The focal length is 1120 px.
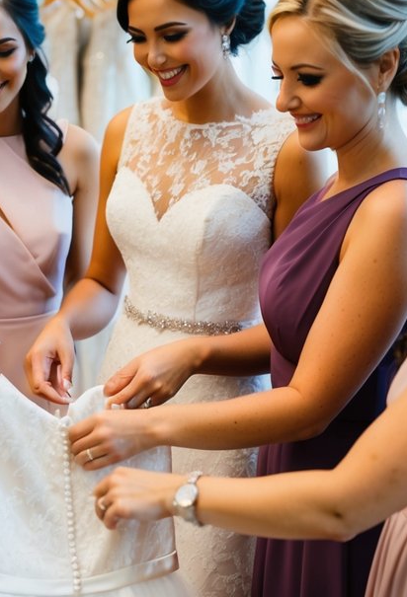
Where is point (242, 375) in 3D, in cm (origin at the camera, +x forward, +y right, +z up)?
(196, 7, -13)

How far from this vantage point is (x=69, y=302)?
2244mm

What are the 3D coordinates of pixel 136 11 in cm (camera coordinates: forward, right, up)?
(198, -12, 51)

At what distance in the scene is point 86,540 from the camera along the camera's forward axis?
5.00 feet

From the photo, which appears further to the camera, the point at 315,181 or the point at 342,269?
the point at 315,181

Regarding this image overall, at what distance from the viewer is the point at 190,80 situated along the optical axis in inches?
78.6

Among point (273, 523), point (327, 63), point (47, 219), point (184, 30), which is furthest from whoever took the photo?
point (47, 219)

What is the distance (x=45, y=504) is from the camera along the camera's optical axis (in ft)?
5.01

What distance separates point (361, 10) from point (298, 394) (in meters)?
0.53

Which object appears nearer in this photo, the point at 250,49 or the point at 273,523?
the point at 273,523

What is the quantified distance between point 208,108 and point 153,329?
42 cm

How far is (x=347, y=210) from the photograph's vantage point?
1.58 metres

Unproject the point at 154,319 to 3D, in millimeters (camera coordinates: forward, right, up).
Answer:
(2105, -92, -39)

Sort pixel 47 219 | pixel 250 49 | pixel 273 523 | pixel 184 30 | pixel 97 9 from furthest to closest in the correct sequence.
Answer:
pixel 97 9 → pixel 250 49 → pixel 47 219 → pixel 184 30 → pixel 273 523

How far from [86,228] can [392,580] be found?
52.2 inches

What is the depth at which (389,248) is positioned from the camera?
1.49 m

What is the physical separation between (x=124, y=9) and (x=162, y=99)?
0.23 m

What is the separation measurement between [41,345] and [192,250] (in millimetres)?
319

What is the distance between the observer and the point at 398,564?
4.53ft

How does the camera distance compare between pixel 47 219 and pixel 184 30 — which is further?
pixel 47 219

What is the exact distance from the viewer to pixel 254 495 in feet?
4.33

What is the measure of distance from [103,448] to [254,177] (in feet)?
2.23

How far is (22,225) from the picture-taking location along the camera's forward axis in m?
2.33
